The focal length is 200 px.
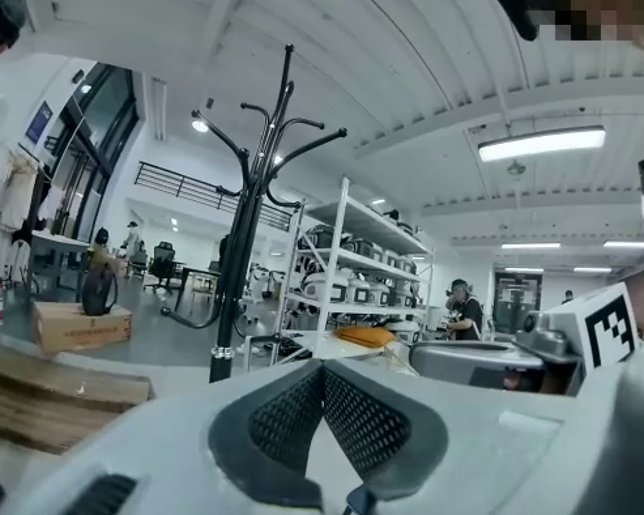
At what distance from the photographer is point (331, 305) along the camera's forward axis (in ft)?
4.852

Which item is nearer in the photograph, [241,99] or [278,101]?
[278,101]

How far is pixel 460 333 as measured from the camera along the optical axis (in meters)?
1.720

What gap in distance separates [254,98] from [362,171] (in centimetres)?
179.2

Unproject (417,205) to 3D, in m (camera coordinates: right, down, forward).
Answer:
(1.860, -1.017, 3.589)

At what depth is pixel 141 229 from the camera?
4.944m

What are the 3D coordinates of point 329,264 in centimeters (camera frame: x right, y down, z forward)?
(5.7, 5.2, 143.0)

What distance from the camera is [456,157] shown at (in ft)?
6.801

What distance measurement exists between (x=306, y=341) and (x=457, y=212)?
3.316m

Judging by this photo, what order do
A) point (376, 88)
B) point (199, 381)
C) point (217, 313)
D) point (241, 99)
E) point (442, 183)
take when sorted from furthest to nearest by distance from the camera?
point (442, 183)
point (241, 99)
point (376, 88)
point (199, 381)
point (217, 313)

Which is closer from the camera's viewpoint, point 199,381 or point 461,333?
point 199,381

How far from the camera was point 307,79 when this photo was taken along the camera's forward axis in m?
1.476

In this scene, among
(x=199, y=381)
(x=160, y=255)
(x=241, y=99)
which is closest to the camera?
(x=199, y=381)

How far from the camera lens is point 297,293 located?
1.829 meters

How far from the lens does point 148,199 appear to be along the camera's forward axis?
4.899m

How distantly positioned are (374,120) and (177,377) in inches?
119.60

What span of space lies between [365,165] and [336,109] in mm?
1031

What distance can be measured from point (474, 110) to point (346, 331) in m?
2.465

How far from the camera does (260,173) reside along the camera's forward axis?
44.0 cm

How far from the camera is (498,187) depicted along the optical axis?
7.634 ft

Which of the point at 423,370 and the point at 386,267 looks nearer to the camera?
the point at 423,370

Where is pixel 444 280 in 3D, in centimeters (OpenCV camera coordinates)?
(360.3, 65.8, 523.3)

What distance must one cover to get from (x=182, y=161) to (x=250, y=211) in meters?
7.576
